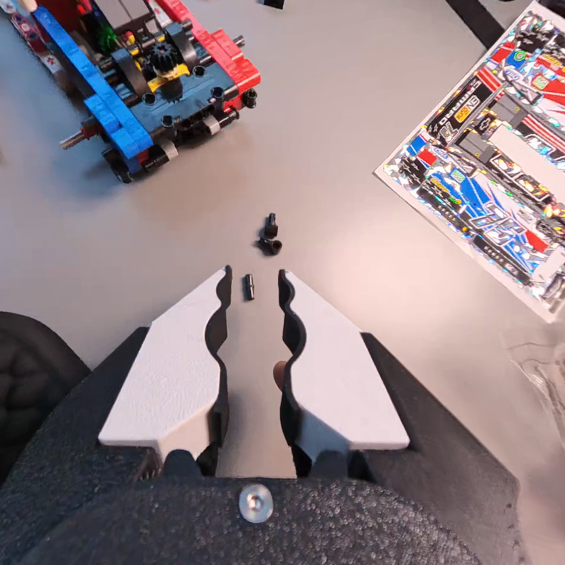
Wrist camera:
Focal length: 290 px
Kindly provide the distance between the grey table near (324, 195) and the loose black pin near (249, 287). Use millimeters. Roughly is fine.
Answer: The distance of the grey table near (324, 195) from the loose black pin near (249, 287) is about 87 millimeters.
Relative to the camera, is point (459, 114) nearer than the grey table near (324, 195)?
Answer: nope
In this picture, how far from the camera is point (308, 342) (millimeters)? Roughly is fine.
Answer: The range from the camera to point (308, 342) is 89 millimeters.
